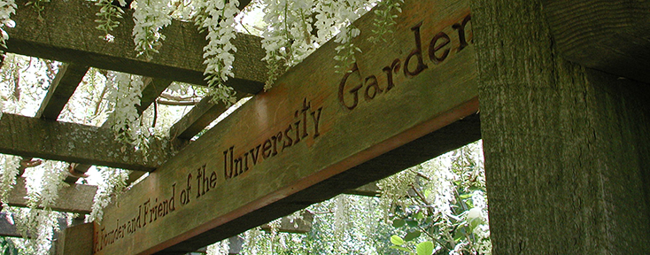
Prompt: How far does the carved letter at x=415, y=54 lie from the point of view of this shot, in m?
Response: 1.68

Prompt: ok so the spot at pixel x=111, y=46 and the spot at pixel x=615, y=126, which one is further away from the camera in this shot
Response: spot at pixel x=111, y=46

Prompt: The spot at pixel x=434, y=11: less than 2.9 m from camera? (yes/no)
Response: Yes

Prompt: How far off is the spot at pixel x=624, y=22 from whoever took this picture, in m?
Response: 1.22

